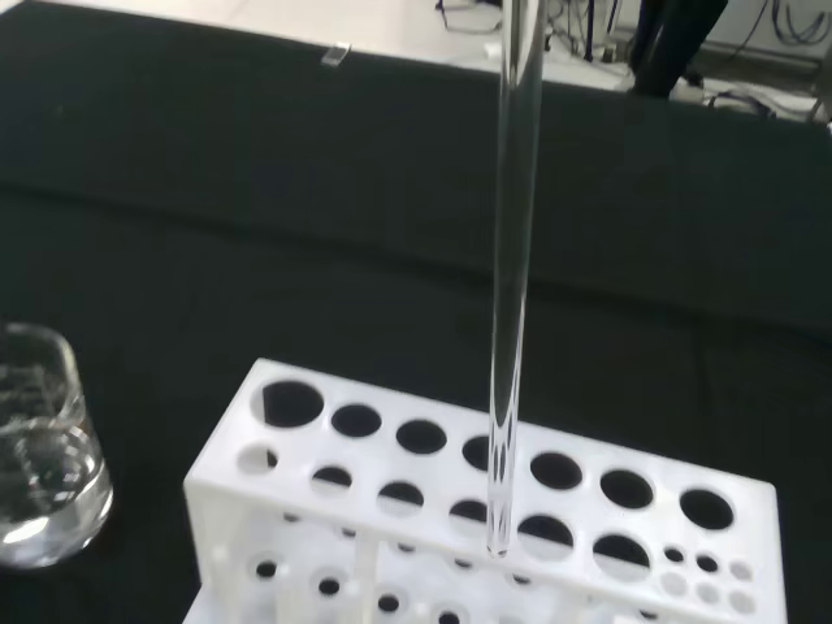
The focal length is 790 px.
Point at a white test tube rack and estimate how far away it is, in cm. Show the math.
Location: (391, 519)
Edges: (185, 491), (775, 491)
Apparent span = 775 - 185 = 590 px
True span: about 23.5 cm
Distance from the camera = focal length * true span / apparent span = 790 * 23.5 / 590 = 31.5 cm
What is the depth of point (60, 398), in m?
0.371
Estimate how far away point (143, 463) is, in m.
0.416
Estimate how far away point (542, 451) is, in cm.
32.8
